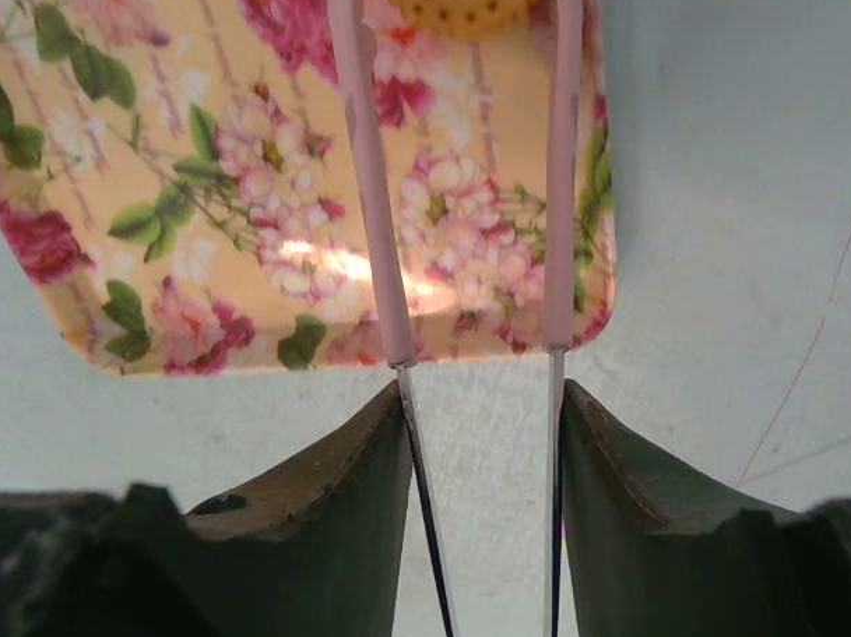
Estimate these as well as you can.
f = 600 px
If the arm reached for the image centre instead of the floral rectangular tray near (136,102), which way would it be off from the floral rectangular tray near (136,102), right or left?
Answer:
Right
Suppose the floral rectangular tray near (136,102) and a cup placed at the exact middle of the image trade positions. Which way does the floral rectangular tray near (136,102) travel, left or right?
Answer:
Right
